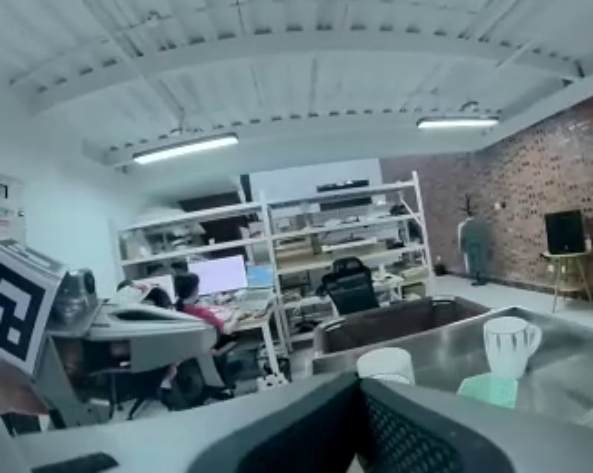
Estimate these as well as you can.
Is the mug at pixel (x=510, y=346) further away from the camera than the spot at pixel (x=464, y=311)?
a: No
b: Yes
a

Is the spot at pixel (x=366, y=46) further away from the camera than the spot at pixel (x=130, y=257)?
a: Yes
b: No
b

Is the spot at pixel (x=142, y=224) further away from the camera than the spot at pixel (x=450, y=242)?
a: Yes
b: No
b

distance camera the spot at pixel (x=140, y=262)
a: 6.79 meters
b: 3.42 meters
b

